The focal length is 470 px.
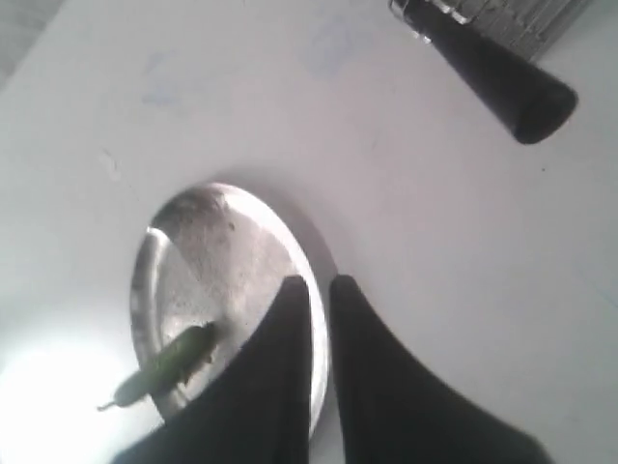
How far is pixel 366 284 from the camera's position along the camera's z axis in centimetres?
37.1

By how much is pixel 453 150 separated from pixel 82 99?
1.607 feet

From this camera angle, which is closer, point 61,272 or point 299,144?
point 299,144

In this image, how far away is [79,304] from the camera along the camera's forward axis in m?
0.59

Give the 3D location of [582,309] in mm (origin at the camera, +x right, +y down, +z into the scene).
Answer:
(166, 61, 290)

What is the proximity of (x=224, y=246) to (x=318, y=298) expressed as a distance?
4.58 inches

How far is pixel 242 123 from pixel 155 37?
176 millimetres

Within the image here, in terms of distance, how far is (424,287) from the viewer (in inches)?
13.61

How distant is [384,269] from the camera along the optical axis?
0.36 m

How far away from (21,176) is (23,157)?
0.03 metres

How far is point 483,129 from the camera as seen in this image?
0.33m

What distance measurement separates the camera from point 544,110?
0.17 meters

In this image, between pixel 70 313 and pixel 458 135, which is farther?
pixel 70 313

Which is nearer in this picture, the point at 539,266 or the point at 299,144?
the point at 539,266

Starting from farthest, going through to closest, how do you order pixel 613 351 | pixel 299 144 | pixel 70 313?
1. pixel 70 313
2. pixel 299 144
3. pixel 613 351

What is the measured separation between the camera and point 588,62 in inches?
11.83

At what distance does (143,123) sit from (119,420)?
0.33 metres

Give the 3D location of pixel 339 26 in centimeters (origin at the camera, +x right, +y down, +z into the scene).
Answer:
(2.7, -15.5, 40.6)

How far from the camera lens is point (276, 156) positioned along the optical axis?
0.43 metres

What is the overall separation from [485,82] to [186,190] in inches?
14.10

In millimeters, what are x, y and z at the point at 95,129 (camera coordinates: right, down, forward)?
(-264, -100, 595)

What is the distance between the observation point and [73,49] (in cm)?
63.5

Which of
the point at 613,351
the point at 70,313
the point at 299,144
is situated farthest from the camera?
the point at 70,313
